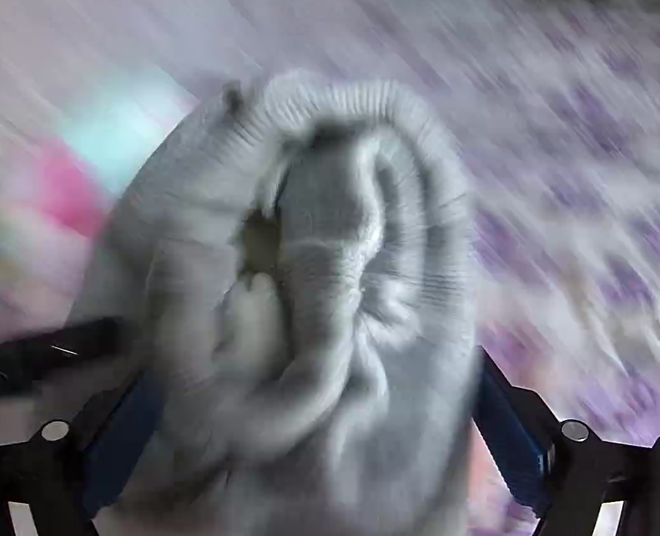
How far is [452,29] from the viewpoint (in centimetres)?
35.4

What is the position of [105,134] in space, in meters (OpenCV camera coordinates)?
(-0.271, -0.158, 0.392)

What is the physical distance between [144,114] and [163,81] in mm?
76

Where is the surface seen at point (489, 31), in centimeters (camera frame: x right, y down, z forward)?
(17.5, -25.1, 33.6)

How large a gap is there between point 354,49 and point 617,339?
0.414 metres

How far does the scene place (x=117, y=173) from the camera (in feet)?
1.280

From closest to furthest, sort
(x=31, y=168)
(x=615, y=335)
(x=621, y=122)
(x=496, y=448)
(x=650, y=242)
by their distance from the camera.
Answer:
(x=496, y=448), (x=615, y=335), (x=650, y=242), (x=621, y=122), (x=31, y=168)

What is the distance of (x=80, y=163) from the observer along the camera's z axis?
35.4 cm

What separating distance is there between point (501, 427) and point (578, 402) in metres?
0.111

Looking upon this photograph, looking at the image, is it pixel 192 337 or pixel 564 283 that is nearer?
pixel 192 337

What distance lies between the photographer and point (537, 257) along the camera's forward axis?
0.238 meters

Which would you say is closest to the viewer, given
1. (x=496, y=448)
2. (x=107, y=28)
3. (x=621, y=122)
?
(x=496, y=448)

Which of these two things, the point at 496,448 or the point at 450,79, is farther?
the point at 450,79

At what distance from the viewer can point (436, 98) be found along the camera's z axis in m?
0.350

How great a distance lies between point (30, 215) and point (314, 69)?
1.282 ft

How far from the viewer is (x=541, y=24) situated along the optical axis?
314 millimetres

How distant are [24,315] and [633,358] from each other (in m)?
0.467

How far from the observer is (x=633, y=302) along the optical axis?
0.621ft

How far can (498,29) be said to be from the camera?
13.08 inches

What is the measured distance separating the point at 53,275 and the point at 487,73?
0.468 meters

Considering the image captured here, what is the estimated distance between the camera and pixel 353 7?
395mm

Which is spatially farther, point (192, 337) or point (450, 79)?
point (450, 79)

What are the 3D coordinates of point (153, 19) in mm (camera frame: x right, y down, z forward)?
(-267, -372, 454)
